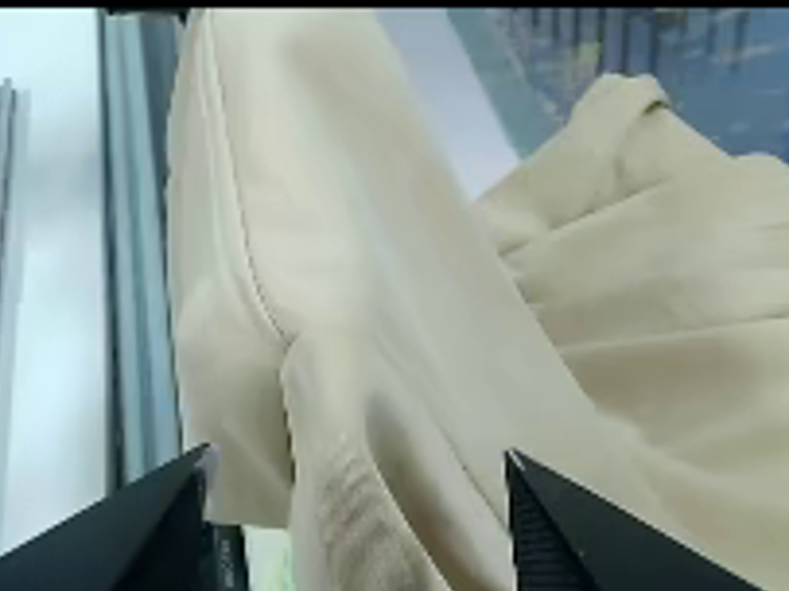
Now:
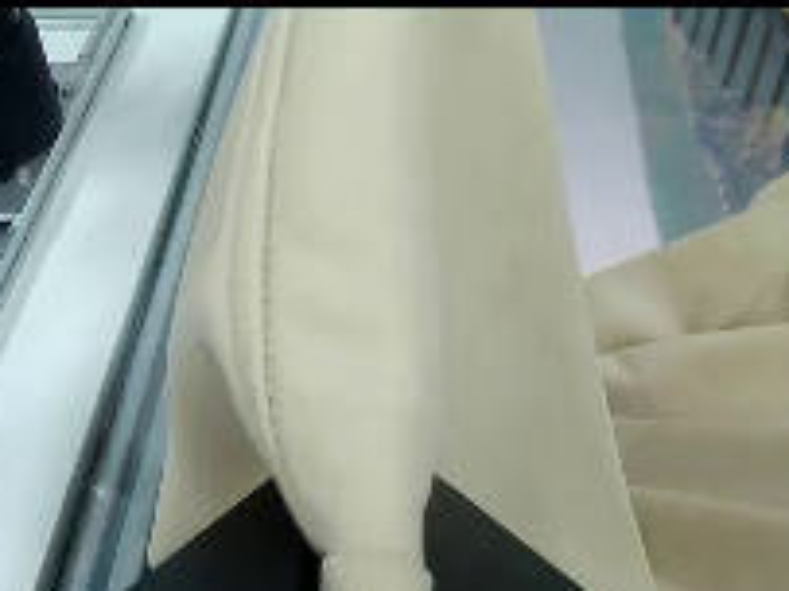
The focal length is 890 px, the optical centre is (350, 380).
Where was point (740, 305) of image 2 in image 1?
[586, 196]
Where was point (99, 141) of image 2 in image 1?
[27, 207]
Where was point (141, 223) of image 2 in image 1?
[90, 264]
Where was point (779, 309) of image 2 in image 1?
[615, 191]
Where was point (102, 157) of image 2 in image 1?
[36, 219]
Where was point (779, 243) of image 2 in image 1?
[601, 141]
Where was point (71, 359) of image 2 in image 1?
[73, 386]
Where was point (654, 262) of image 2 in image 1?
[515, 180]
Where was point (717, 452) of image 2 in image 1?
[596, 307]
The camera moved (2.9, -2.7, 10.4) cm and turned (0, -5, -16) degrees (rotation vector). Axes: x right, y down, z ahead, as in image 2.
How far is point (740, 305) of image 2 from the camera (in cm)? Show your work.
In image 1: (586, 196)
Lens distortion: small
Corrected for the turn = (586, 196) rotated by (0, 5, 16) degrees = (714, 276)
Disparity in y = 276 - 305 = -29 px
Pixels from centre = 276 - 380 = -104 px
Depth = (focal length × move down - pixels from centre × move ahead) / disparity = (890 × (-2.7) - (-104) × 10.4) / (-29) = (-2403 - (-1081.6)) / (-29) = -1321.4 / (-29) = 45.6 cm
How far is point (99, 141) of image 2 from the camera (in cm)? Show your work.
In image 1: (27, 207)
Lens distortion: small
Corrected for the turn = (27, 207) rotated by (0, 5, 16) degrees = (169, 142)
Disparity in x = 169 - 99 = 70 px
Pixels from centre = 169 - 350 = -181 px
Depth = (focal length × move right - pixels from centre × move ahead) / disparity = (890 × 2.9 - (-181) × 10.4) / 70 = (2581 - (-1882.4)) / 70 = 4463.4 / 70 = 63.8 cm
